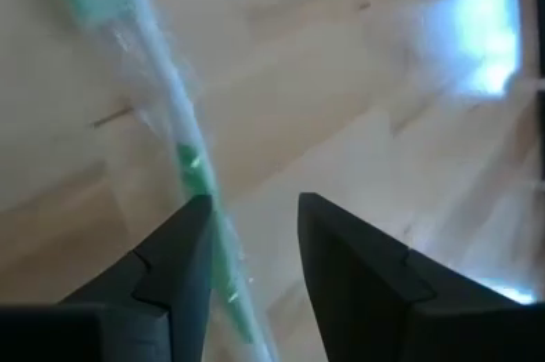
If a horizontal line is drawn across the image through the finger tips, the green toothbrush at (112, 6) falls above it.
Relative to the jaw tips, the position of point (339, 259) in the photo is lower.
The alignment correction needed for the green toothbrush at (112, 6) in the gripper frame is 37mm to the left and 47mm up.
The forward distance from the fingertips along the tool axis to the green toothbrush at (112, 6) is 19mm.
